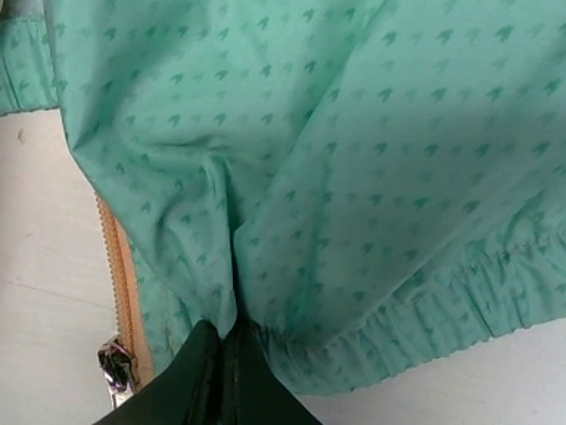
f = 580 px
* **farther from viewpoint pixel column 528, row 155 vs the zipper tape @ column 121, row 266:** The zipper tape @ column 121, row 266
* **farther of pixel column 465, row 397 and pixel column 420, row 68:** Pixel column 465, row 397
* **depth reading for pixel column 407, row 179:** 12.0 cm
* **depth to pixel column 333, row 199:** 12.4 cm
